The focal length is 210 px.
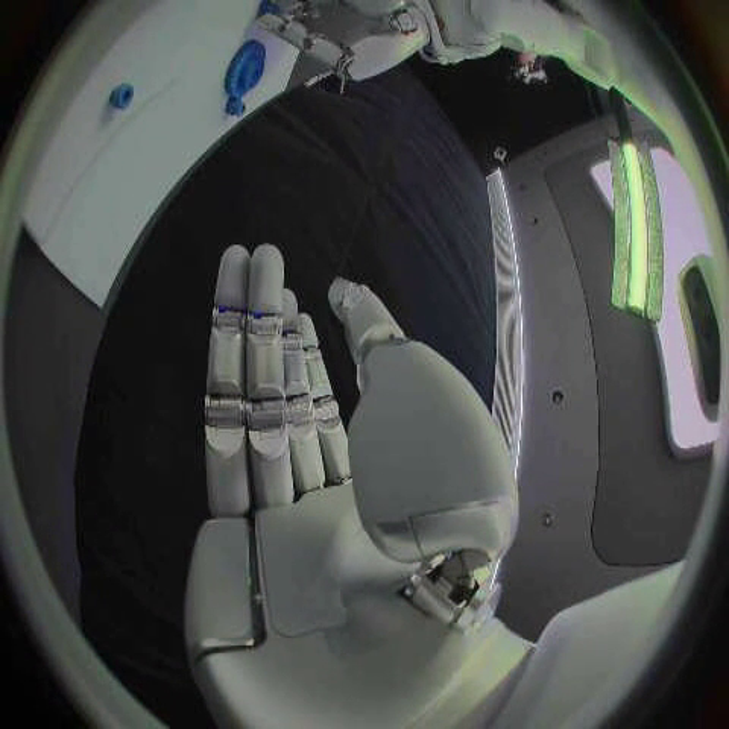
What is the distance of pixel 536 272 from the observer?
1.437 m

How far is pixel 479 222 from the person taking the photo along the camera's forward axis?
1.669 meters

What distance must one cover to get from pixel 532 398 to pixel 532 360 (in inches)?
10.37

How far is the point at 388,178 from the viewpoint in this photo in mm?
880

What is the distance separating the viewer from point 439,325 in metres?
1.084

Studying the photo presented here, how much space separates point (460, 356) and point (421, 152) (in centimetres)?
118.4

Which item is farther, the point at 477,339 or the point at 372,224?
the point at 477,339

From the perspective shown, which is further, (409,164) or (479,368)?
(479,368)

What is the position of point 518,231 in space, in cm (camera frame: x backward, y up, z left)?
(-164.7, 115.0, -172.6)

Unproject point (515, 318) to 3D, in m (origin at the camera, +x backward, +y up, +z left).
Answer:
(-1.564, 0.340, -1.454)

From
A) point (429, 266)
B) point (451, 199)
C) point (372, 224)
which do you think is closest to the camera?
point (372, 224)

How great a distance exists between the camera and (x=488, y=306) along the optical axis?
1.604m

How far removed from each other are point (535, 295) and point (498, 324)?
0.426 m

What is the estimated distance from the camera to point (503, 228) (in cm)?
181.4

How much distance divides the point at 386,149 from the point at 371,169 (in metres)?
0.234

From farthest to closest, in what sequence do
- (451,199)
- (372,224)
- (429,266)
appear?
1. (451,199)
2. (429,266)
3. (372,224)

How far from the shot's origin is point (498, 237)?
1858mm

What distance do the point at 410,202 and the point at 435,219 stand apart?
0.804ft

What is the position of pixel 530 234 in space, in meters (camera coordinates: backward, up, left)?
(-1.523, 1.076, -1.781)

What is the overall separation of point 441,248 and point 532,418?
128.6 centimetres

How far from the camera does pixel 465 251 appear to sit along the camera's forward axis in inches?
54.19

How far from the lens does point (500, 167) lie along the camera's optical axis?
191.5cm

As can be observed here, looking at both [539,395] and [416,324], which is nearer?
[416,324]
